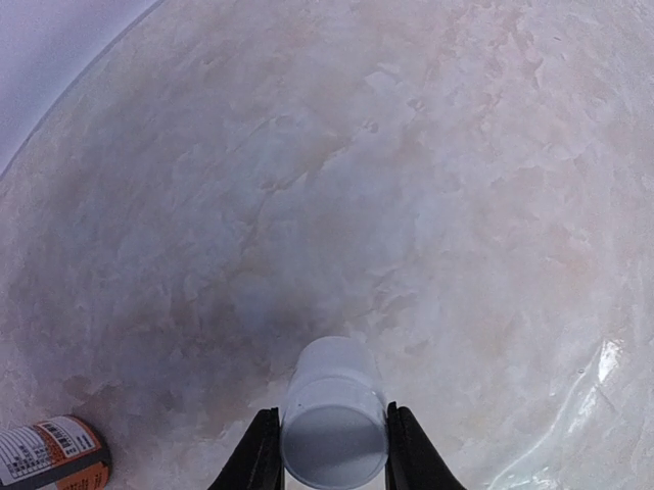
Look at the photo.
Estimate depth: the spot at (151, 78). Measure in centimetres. Roughly 21.5cm from the viewpoint.
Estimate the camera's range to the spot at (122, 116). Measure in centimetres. Approximately 21.2cm.
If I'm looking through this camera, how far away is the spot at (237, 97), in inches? That's 7.9in.
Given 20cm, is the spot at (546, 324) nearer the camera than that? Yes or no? Yes
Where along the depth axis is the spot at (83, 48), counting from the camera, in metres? Looks like 0.236m.
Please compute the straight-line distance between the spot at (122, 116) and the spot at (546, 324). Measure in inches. roughly 11.3in
